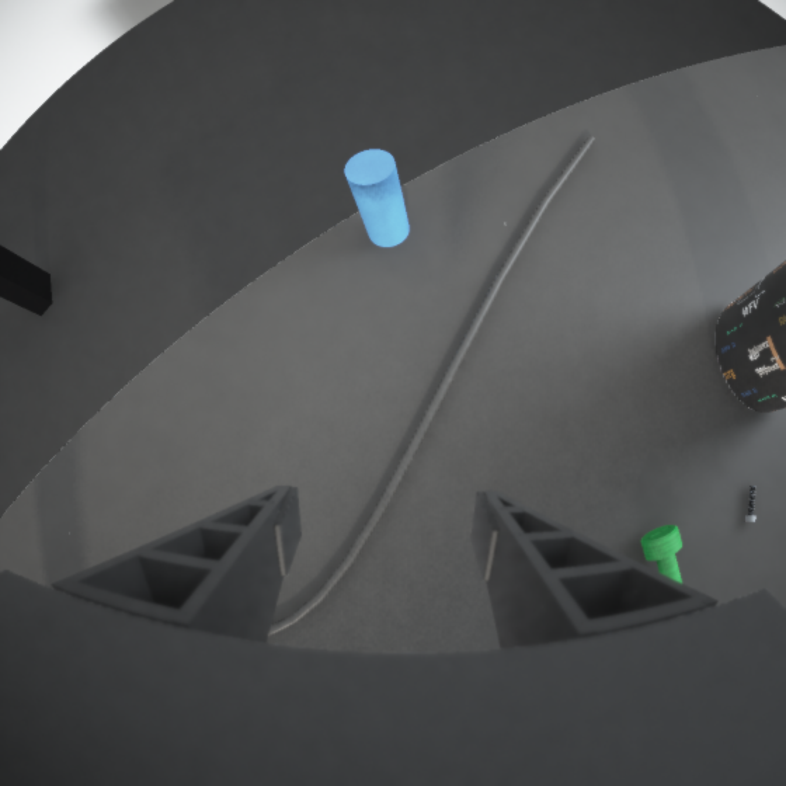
If the hand keeps moving straight where it points, how far until the fingertips are level with pixel (687, 157)?
(A) 127 mm (B) 204 mm
Answer:
(A) 127 mm
Robot, is the bolt near (751, 505) under 96 mm from your finger tips?
(A) Yes (B) No
Answer:
(B) No
how far up or down should you move the gripper, in its own frame, to line up on the bolt near (664, 549)?
(A) 38 mm up (B) 38 mm down
Answer:
(B) 38 mm down
How far forward is pixel (445, 513), measured from the fingertips along where the gripper points?
(A) 94 mm (B) 56 mm
Answer:
(B) 56 mm
What vertical offset, in the gripper frame, lies between the cylinder near (378, 197) and the gripper's approach axis?
(A) 108 mm down (B) 108 mm up
Answer:
(B) 108 mm up
Estimate how far the cylinder near (378, 197) sits to the left or right of the gripper tips.
Answer:
5 mm left
Is the bolt near (664, 549) left or right of the gripper, and by how much?
(A) 121 mm right (B) 121 mm left
Answer:
(A) 121 mm right
What's the approach distance from the fingertips to the bolt near (664, 549)?
(A) 30 mm (B) 16 mm (C) 55 mm
Answer:
(B) 16 mm
